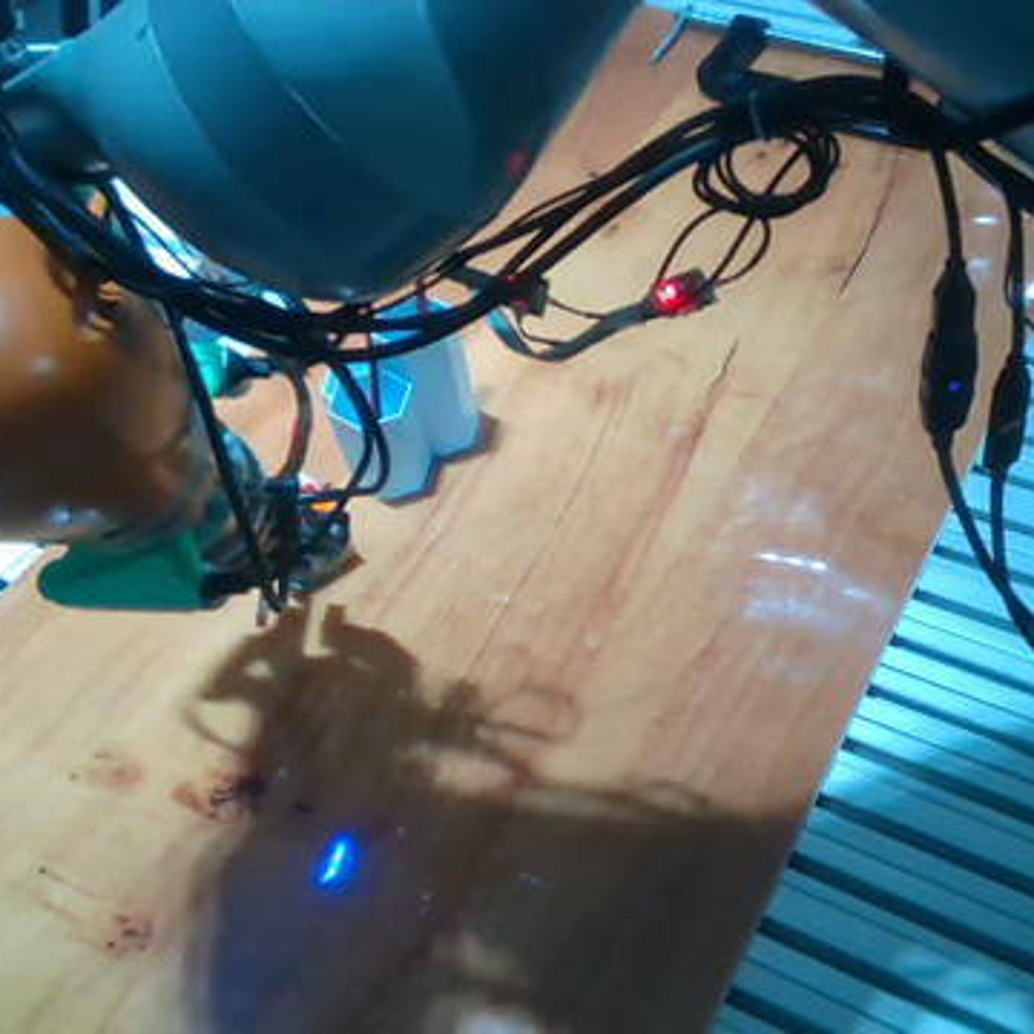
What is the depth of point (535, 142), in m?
0.46
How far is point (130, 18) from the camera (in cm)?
43.9
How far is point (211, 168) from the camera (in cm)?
42.9
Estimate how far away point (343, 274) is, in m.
0.46
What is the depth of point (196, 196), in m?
0.44
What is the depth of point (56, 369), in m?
0.48
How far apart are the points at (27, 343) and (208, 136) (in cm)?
11.6
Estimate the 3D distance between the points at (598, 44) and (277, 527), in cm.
41.0
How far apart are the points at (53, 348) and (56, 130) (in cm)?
9.0
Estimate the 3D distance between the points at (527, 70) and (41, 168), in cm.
23.4
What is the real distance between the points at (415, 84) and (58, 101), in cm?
16.6
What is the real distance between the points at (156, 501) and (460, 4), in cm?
28.8
